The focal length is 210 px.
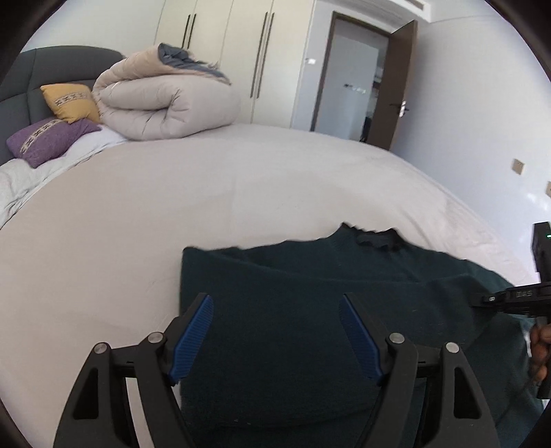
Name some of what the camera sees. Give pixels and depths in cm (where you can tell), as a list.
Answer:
- grey headboard (20,86)
- purple pillow (48,139)
- rolled beige duvet (161,103): 71.3 cm
- yellow pillow (70,102)
- white bed sheet (172,206): 31.6 cm
- open door (395,86): 155.9 cm

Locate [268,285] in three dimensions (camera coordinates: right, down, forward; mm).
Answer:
(-6, 46, 194)

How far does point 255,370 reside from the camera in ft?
0.41

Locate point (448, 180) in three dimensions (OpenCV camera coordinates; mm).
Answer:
(1451, -475, 1254)

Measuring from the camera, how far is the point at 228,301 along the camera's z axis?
17.3cm

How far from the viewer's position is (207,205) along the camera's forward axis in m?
0.33

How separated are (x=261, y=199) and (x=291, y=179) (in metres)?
0.12

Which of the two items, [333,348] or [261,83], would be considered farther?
[261,83]

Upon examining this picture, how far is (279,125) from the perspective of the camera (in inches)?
82.89

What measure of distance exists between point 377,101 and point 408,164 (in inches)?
68.68

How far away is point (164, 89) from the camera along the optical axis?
0.67m

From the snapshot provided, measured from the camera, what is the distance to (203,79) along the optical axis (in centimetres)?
79.7

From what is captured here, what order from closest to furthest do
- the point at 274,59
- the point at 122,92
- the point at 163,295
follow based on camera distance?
the point at 163,295 < the point at 122,92 < the point at 274,59

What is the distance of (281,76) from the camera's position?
1.77 m

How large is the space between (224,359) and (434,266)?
31.1 centimetres

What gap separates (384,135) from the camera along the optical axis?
1.91 m

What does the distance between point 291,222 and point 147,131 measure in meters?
0.89

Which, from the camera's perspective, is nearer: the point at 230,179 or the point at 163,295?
the point at 163,295
